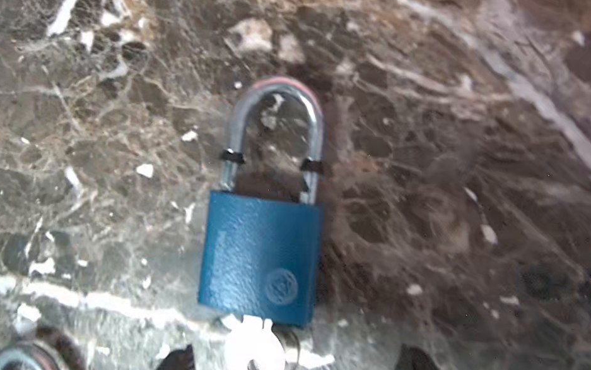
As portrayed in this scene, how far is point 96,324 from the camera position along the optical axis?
0.16m

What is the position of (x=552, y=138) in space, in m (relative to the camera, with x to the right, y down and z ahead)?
(0.081, -0.014, 0.134)

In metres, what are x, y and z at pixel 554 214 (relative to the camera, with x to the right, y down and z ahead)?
(0.081, 0.008, 0.136)

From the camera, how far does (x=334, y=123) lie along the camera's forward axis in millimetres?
144

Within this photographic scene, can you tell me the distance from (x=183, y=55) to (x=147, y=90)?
0.02 m

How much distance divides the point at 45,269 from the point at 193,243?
58 millimetres

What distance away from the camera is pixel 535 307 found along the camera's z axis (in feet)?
0.45

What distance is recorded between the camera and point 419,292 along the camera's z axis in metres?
0.14

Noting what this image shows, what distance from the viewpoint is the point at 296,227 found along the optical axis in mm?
135

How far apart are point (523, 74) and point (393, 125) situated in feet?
0.14

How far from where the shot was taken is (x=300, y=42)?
144 millimetres

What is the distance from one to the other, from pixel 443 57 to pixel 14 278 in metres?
0.17

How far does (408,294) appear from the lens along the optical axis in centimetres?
14.4

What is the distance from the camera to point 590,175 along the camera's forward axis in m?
0.13

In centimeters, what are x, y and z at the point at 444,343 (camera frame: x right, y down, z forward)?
(4.7, 4.6, 14.3)

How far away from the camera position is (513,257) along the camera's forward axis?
138mm

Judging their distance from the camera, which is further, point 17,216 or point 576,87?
point 17,216

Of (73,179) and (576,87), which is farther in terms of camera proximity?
(73,179)

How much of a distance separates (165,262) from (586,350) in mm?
138

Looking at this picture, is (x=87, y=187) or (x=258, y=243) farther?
(x=87, y=187)

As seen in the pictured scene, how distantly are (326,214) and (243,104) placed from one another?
45 mm
